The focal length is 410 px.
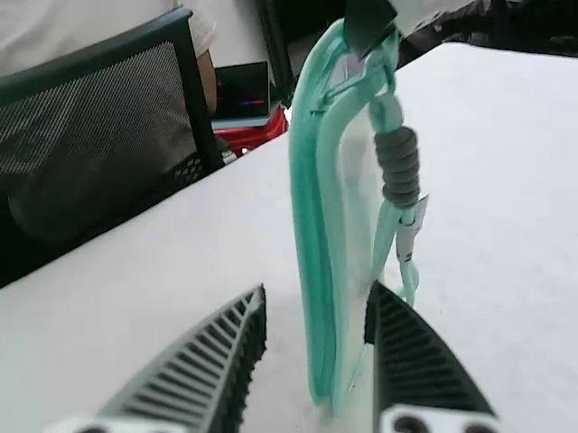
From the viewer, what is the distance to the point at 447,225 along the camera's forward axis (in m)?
0.367

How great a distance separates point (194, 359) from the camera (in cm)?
9.7

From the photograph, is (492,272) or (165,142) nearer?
(492,272)

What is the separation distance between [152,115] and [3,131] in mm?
207

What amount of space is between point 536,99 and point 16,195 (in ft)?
2.433

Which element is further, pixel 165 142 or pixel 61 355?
pixel 165 142

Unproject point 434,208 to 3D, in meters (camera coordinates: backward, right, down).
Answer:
(-0.386, 0.137, -0.007)

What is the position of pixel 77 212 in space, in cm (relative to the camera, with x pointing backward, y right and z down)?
(-69.5, -36.1, -0.7)

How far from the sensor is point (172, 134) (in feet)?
2.372

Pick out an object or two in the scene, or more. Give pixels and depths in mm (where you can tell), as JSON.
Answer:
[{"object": "pouch", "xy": [316, 226], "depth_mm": 139}, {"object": "grey bead", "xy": [396, 162], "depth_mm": 146}, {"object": "black mesh chair", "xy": [90, 135]}]

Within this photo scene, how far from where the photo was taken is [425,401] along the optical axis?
0.081m

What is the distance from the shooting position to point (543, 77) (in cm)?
54.7

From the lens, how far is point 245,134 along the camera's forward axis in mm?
1388

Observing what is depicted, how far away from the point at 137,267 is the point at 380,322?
356 millimetres

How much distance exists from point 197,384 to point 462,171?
394 mm

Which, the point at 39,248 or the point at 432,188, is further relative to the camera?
the point at 39,248

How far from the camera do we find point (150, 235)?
45.4cm

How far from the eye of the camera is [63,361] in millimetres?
342
